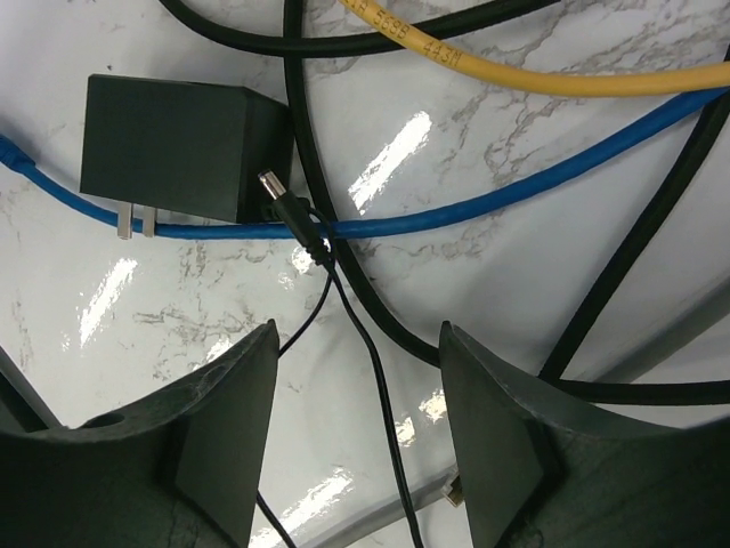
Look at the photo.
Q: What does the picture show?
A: A black power adapter with a barrel plug lies among black, blue and yellow cables on a white marble-patterned surface, with dark gripper fingers in the foreground.
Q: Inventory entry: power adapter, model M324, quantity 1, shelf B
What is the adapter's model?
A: Model M324
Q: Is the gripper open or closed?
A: The gripper is open.
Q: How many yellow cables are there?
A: There is one yellow cable.
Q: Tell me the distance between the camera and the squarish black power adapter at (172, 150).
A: approximately 6 in
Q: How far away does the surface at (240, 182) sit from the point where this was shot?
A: approximately 6 in
